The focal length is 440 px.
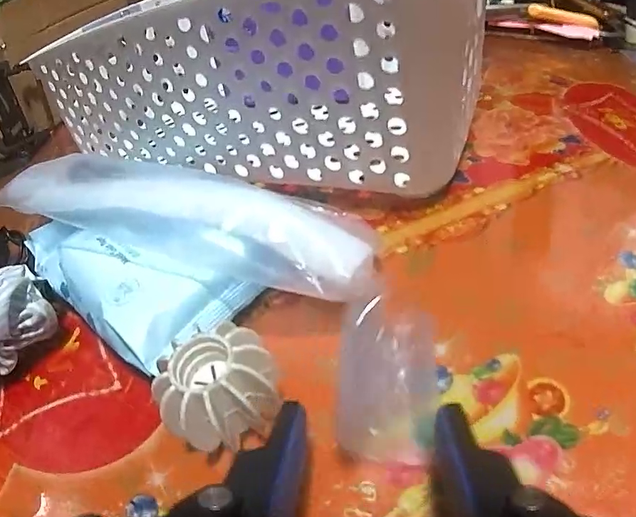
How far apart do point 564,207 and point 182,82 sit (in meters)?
0.21

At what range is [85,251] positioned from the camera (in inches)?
7.70

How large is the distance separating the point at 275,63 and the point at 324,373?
5.25 inches

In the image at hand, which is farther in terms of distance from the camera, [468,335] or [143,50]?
[143,50]

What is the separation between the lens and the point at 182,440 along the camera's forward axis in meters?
0.15

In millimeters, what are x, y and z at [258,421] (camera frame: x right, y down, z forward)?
(-20, 52, 135)

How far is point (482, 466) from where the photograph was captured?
0.253 feet

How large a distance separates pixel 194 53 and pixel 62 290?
0.447 feet

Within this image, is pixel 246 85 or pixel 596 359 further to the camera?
pixel 246 85

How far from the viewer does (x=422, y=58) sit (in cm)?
16.2

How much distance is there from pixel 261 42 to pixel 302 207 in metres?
0.08

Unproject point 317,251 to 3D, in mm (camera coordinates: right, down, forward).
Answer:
(0, -3, 167)

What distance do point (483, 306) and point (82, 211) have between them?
7.96 inches

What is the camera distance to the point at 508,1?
47.7cm

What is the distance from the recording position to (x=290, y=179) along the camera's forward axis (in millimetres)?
236

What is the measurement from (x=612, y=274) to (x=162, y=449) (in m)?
0.21

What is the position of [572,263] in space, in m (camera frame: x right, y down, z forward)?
(0.117, 0.000, 0.178)

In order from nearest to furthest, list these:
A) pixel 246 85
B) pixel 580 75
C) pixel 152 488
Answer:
pixel 152 488 < pixel 246 85 < pixel 580 75

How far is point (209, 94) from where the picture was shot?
0.20 m

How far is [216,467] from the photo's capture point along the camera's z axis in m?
0.14

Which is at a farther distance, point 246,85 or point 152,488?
point 246,85

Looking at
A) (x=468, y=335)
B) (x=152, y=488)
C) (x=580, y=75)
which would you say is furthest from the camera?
(x=580, y=75)

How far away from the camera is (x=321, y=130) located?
7.95 inches
